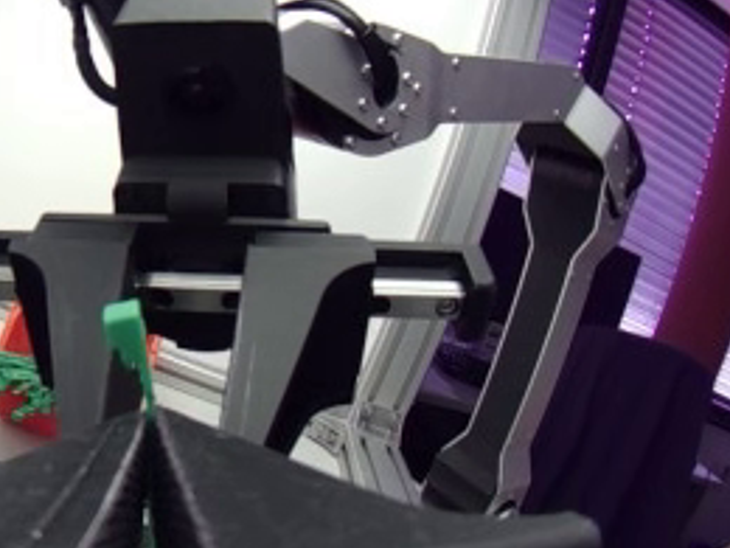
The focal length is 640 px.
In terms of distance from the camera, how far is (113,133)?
0.789m

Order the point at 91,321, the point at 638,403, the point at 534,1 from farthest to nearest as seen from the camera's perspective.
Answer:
1. the point at 638,403
2. the point at 534,1
3. the point at 91,321

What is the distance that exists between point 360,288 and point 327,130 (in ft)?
0.523

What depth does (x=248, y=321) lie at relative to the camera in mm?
134

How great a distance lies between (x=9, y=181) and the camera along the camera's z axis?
2.540ft

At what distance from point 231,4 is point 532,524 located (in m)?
0.141

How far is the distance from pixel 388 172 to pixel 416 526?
828 millimetres

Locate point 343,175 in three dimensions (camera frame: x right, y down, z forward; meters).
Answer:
(-0.026, -0.131, 0.853)

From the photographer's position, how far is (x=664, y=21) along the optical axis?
8.593 ft

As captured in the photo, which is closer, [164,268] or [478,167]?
[164,268]

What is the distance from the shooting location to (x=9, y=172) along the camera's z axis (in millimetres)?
772

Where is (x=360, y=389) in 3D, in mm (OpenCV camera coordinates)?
(-2, 155, 865)

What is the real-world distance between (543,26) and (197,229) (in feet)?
2.636

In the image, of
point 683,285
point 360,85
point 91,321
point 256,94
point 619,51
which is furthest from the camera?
point 619,51

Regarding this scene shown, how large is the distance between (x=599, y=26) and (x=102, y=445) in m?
2.810

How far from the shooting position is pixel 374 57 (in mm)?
300

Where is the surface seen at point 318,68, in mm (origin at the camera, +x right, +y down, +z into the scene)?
(-17, -89, 271)

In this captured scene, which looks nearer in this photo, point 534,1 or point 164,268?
point 164,268

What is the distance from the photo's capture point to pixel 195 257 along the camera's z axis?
6.48 inches

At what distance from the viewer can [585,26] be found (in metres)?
2.484

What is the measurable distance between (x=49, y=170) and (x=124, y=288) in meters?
0.757

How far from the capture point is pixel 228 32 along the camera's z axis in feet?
0.476

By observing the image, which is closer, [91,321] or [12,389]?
[91,321]
